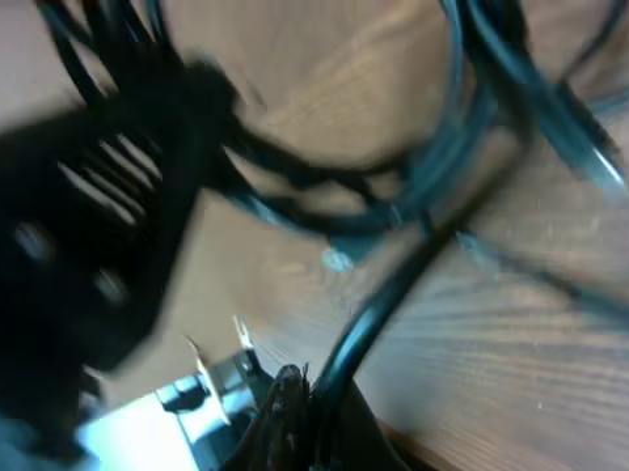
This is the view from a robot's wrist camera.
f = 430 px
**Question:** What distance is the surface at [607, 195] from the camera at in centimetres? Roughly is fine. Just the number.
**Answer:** 17

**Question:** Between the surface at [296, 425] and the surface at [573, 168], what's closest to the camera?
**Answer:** surface at [296, 425]

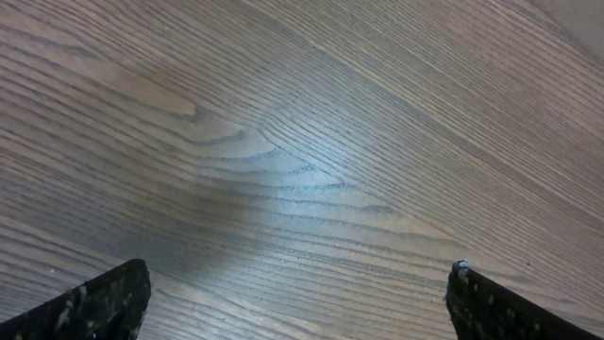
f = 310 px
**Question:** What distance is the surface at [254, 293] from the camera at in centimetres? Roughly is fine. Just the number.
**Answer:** 24

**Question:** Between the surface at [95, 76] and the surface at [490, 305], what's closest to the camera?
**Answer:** surface at [490, 305]

